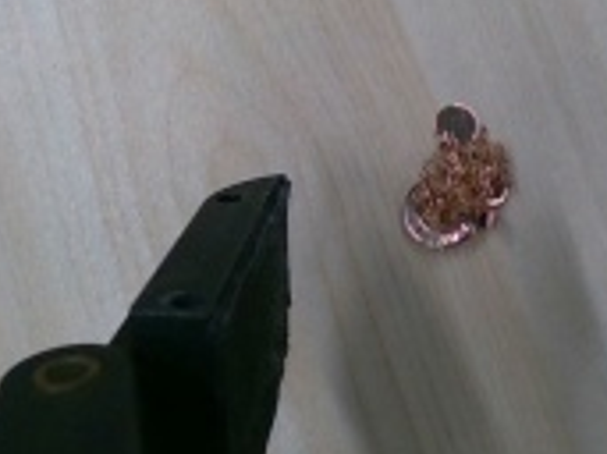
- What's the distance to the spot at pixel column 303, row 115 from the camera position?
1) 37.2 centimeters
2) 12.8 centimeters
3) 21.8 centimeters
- 2)
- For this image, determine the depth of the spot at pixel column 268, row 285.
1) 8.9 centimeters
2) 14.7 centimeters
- 1)
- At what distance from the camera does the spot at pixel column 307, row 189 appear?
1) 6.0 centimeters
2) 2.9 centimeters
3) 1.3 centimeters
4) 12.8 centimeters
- 4)
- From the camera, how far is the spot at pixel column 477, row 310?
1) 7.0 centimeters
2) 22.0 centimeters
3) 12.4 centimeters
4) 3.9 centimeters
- 3)
